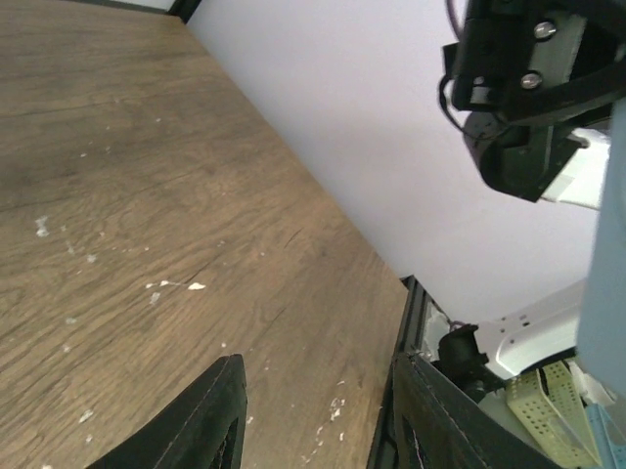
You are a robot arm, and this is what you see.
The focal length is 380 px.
[INFO] estimated depth of the surface at (313, 255): 24.0 inches
[INFO] the surface at (299, 163) observed depth: 29.6 inches
[INFO] the surface at (348, 435) range from camera: 17.9 inches
[INFO] closest to lens, the surface at (589, 43) or the surface at (420, 116): The surface at (589, 43)
[INFO] the surface at (40, 374) camera depth: 10.7 inches
